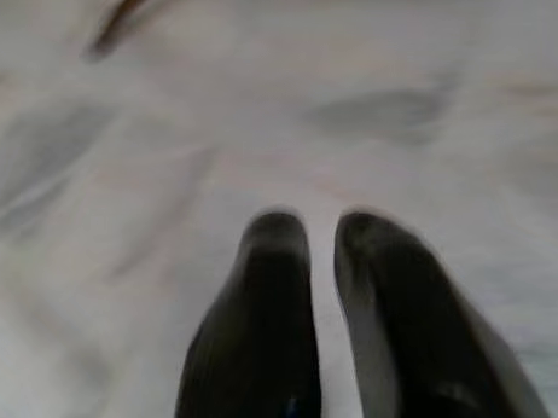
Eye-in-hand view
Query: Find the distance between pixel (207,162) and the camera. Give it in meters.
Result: 0.766 m.
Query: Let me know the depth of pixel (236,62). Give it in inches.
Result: 31.2 in.
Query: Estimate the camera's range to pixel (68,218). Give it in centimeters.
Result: 76.0 cm.
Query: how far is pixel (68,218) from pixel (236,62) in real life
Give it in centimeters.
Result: 36.9 cm.
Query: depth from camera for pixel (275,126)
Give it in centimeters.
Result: 77.3 cm.
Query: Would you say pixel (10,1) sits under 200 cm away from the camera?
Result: Yes.
